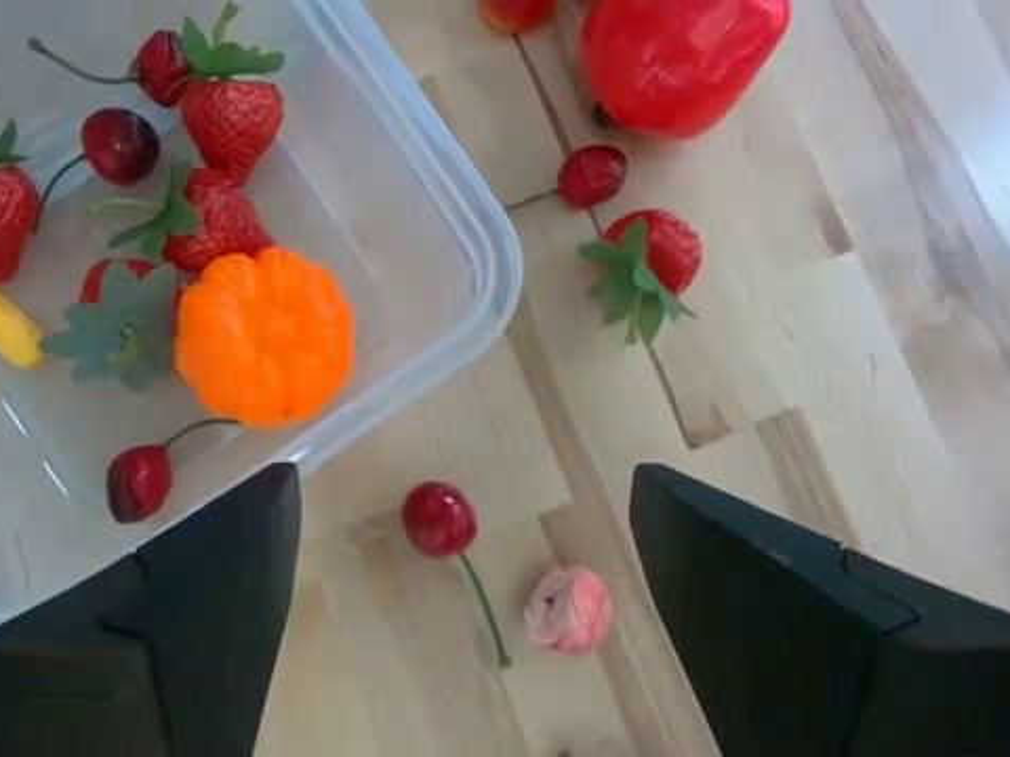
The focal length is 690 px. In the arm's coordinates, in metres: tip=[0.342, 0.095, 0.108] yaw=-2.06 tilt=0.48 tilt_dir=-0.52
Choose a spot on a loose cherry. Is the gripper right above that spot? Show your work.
Loose cherry: pixel (434, 516)
Where the gripper would land: (445, 477)
Offset right in the picture ≈ -0.005 m
Offset up in the picture ≈ -0.012 m
Picture right, in the arm's axes = (cos(yaw), sin(yaw)) = (cos(-2.06), sin(-2.06)) = (-0.470, -0.883)
Picture up, in the arm's axes = (-sin(yaw), cos(yaw)) = (0.883, -0.470)
Move = offset right × picture right + offset up × picture up = -0.005 × (-0.470, -0.883) + (-0.012) × (0.883, -0.470) = (-0.008, 0.010) m
Target = tip + move = (0.342, 0.095) + (-0.008, 0.010) = (0.334, 0.105) m
Distance to move = √((-0.008)² + 0.010²) = 0.013 m
Lined up (within 0.02 m)? 0.013 < 0.02, so yes
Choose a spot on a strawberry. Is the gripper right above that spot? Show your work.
Strawberry: pixel (653, 259)
Where the gripper would land: (445, 477)
Offset right in the picture ≈ 0.063 m
Offset up in the picture ≈ 0.067 m
Picture right, in the arm's axes = (cos(yaw), sin(yaw)) = (cos(-2.06), sin(-2.06)) = (-0.470, -0.883)
Picture up, in the arm's axes = (-sin(yaw), cos(yaw)) = (0.883, -0.470)
Move = offset right × picture right + offset up × picture up = 0.063 × (-0.470, -0.883) + 0.067 × (0.883, -0.470) = (0.030, -0.087) m
Target = tip + move = (0.342, 0.095) + (0.030, -0.087) = (0.372, 0.008) m
Distance to move = √(0.030² + (-0.087)²) = 0.092 m
Lined up (within 0.02 m)? 0.092 ≥ 0.02, so no
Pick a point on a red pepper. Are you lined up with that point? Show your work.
Red pepper: pixel (687, 53)
Where the gripper would land: (445, 477)
Offset right in the picture ≈ 0.069 m
Offset up in the picture ≈ 0.125 m
Picture right, in the arm's axes = (cos(yaw), sin(yaw)) = (cos(-2.06), sin(-2.06)) = (-0.470, -0.883)
Picture up, in the arm's axes = (-sin(yaw), cos(yaw)) = (0.883, -0.470)
Move = offset right × picture right + offset up × picture up = 0.069 × (-0.470, -0.883) + 0.125 × (0.883, -0.470) = (0.078, -0.120) m
Target = tip + move = (0.342, 0.095) + (0.078, -0.120) = (0.420, -0.025) m
Distance to move = √(0.078² + (-0.120)²) = 0.143 m
Lined up (within 0.02 m)? 0.143 ≥ 0.02, so no
